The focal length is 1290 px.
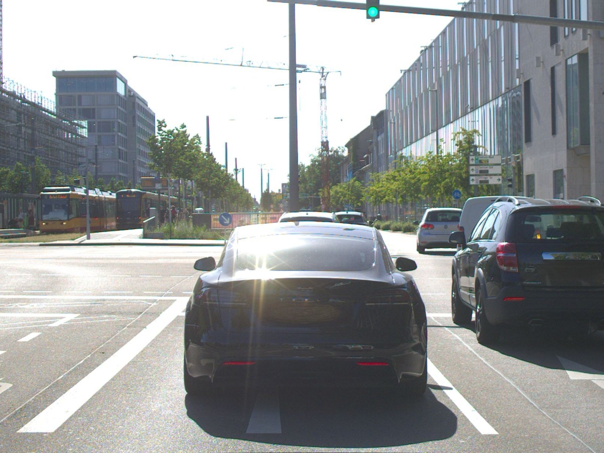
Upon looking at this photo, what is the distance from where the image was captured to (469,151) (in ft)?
250

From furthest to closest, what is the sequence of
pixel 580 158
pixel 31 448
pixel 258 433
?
pixel 580 158, pixel 258 433, pixel 31 448

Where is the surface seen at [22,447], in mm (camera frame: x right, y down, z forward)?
(-1806, 1422, 8389)

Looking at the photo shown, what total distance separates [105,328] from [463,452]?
9121mm

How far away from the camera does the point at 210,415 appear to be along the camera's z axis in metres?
9.85

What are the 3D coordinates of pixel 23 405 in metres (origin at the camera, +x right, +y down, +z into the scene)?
(-2.18, 1.39, 10.16)

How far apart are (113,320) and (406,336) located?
8958mm

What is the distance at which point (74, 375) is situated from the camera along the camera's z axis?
12.2m

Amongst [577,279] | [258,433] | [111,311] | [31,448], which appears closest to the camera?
[31,448]

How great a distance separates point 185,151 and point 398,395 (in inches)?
2294

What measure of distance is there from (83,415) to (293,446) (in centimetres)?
199

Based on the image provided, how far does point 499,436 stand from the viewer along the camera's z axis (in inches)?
353

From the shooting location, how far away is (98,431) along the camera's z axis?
8.99 m

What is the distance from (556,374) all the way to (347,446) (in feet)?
14.4

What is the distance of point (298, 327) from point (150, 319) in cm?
903

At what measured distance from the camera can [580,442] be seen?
8796mm

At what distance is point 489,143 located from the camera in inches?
3021

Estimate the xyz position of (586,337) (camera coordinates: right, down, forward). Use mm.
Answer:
(3128, 1213, 14180)

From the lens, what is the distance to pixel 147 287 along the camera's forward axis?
24316 mm

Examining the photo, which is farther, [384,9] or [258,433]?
[384,9]

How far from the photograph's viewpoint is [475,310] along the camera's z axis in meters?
17.4

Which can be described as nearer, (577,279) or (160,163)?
(577,279)
